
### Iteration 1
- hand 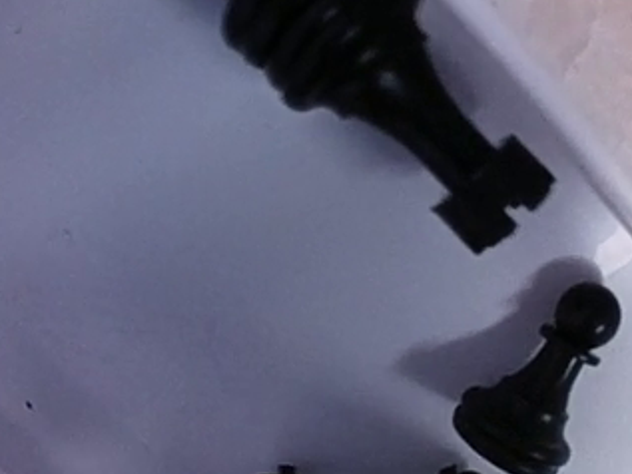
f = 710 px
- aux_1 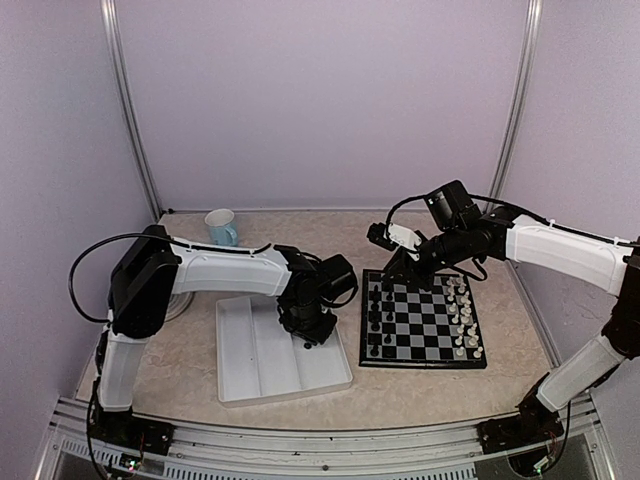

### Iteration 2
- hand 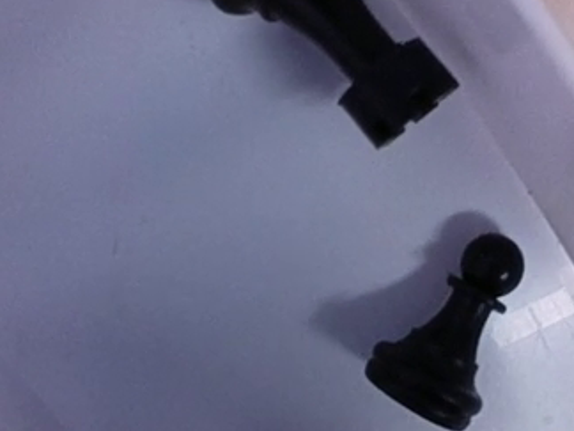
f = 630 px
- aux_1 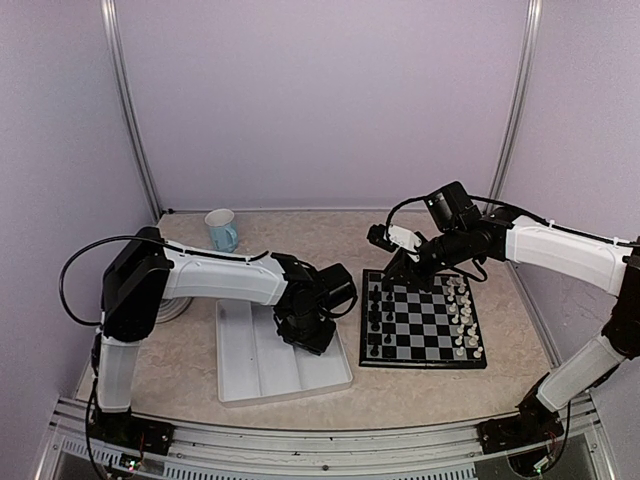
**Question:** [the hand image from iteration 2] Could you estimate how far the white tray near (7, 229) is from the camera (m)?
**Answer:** 0.082 m

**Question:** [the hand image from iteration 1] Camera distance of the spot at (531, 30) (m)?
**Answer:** 0.076 m

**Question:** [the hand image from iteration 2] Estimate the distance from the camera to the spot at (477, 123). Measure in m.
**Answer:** 0.078 m

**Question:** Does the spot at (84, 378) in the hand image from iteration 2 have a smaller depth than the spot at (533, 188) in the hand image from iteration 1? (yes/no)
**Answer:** no

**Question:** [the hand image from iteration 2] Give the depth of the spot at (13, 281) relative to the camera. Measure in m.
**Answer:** 0.084 m

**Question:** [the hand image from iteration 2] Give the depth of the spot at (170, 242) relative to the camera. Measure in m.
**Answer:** 0.082 m

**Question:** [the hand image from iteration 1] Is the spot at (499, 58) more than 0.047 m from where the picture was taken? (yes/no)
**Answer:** yes

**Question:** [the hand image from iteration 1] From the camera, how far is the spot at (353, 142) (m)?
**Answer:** 0.081 m

